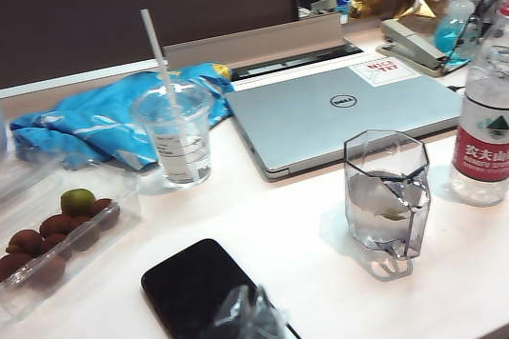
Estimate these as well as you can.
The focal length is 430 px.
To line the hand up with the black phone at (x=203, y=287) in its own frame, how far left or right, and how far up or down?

Move the gripper 0.074 m left and 0.240 m down.

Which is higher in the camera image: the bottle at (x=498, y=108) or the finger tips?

The bottle at (x=498, y=108) is higher in the camera image.

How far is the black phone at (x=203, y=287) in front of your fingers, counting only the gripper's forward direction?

The black phone at (x=203, y=287): 0.215 m.

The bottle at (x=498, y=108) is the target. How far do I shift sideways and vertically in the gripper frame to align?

To line the gripper up with the bottle at (x=498, y=108) in its own frame, it should move 0.206 m right and 0.104 m down.

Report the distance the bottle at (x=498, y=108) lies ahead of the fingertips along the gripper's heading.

About 0.315 m along the axis.

